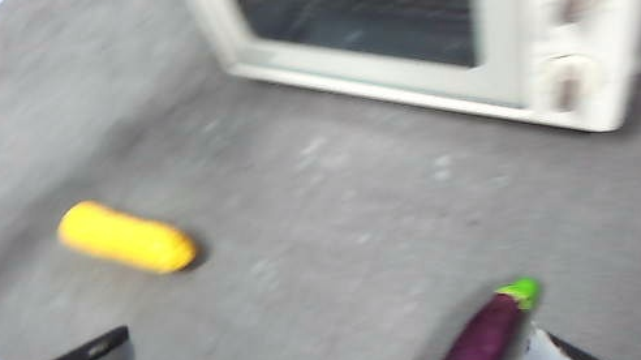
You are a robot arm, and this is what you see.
### To spot the yellow corn cob near the beginning of an edge-to-edge sweep of the photo, should the sweep begin at the right or left edge? Return JSON.
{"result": "left"}

### If someone wants the gripper to touch the yellow corn cob, which way, left or right, should they move it in the camera's view? Return JSON.
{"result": "left"}

